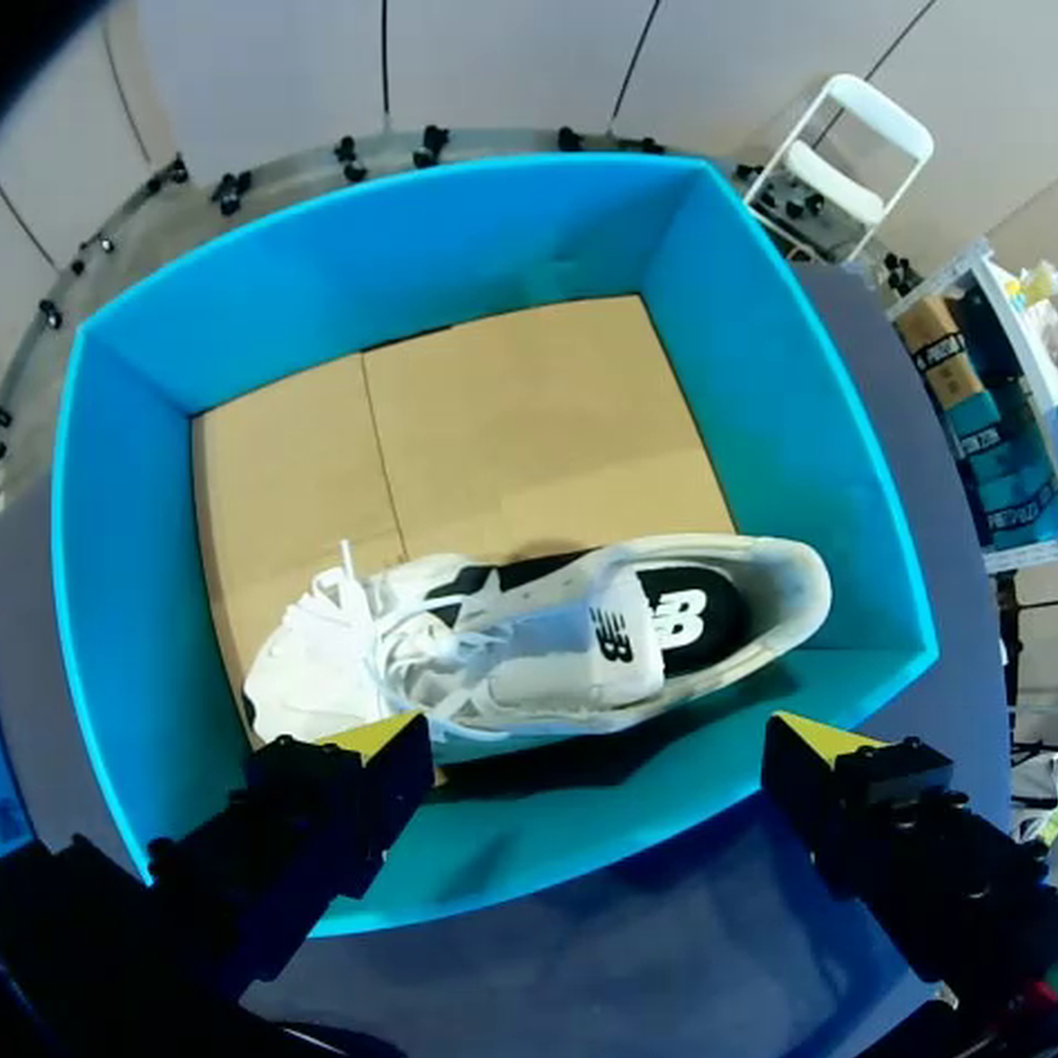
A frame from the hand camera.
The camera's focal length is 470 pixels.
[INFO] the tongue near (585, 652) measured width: 4.2cm.
